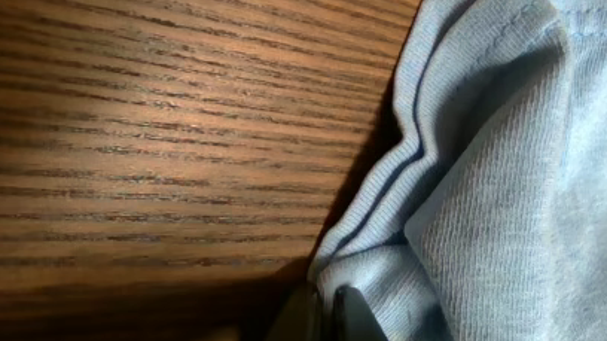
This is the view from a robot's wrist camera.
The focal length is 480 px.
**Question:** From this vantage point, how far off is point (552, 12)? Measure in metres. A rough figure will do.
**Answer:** Around 0.10 metres.

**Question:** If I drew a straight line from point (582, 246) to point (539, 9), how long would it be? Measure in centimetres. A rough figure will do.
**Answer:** Around 7 centimetres.

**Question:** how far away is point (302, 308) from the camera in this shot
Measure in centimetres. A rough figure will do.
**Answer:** Around 8 centimetres.

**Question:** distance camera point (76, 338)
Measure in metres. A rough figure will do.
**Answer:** Around 0.08 metres.

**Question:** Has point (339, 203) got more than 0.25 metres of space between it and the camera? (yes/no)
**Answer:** No.

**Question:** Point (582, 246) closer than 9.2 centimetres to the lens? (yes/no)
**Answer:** No.

